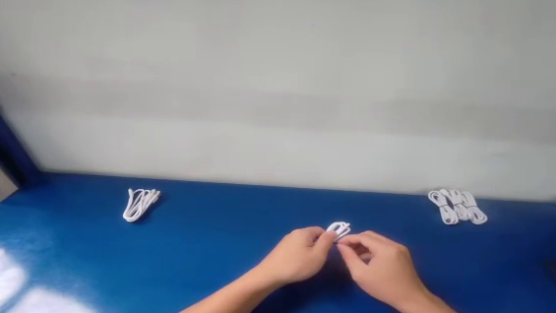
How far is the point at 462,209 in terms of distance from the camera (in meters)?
0.568

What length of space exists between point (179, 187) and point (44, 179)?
27.7 cm

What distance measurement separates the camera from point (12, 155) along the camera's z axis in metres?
0.566

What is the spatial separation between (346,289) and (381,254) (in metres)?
0.068

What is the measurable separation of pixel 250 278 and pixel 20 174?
549 millimetres

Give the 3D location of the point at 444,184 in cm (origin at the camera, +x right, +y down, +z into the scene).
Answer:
(31.8, 7.5, 60.8)

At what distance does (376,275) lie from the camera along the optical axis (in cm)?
33.8

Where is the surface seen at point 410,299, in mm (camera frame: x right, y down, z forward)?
(144, 206, 321)

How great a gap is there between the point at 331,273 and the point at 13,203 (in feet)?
1.859

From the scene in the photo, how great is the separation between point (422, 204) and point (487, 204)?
0.396 feet

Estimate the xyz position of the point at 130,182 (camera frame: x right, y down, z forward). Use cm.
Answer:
(-28.3, 6.9, 59.6)

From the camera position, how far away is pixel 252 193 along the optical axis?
1.942ft

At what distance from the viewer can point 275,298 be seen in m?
0.332

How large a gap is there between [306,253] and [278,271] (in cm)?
4.3

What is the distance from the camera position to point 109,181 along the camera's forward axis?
0.602 meters

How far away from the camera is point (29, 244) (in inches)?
17.44

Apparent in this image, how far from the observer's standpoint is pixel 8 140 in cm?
55.3

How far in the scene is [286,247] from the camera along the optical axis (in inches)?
14.29
